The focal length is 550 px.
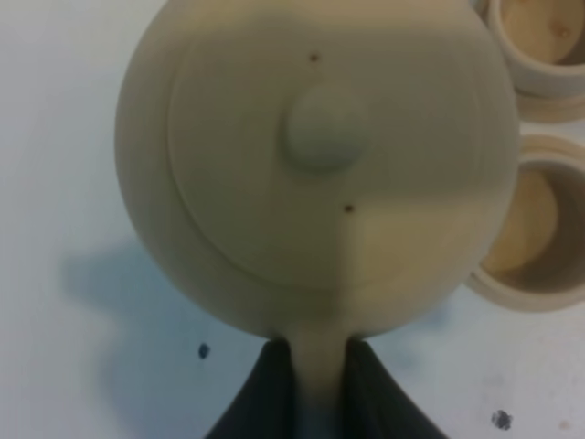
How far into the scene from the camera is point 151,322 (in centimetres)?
28.9

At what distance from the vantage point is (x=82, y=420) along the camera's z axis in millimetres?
301

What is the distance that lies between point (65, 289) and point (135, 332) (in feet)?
0.156

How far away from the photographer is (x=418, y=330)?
251 millimetres

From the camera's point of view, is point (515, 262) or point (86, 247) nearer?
point (515, 262)

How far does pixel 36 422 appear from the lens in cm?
30.9

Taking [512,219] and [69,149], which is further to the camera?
[69,149]

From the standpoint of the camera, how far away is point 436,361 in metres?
0.249

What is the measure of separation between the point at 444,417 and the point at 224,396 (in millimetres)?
105

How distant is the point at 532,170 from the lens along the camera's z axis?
229mm

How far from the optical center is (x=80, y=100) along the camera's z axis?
29.9 centimetres

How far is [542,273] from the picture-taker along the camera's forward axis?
22.4 centimetres

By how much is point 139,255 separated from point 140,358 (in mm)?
53

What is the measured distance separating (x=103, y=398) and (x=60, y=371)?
2.9 cm

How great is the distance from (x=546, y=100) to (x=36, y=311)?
0.905ft

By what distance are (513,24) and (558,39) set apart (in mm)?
19

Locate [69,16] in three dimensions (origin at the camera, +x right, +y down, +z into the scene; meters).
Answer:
(-0.120, -0.108, 0.301)

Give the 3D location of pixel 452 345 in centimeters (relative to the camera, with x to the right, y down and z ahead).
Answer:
(7.0, 5.6, 24.7)

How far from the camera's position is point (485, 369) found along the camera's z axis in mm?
243

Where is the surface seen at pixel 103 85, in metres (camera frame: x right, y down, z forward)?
(-0.100, -0.070, 0.296)
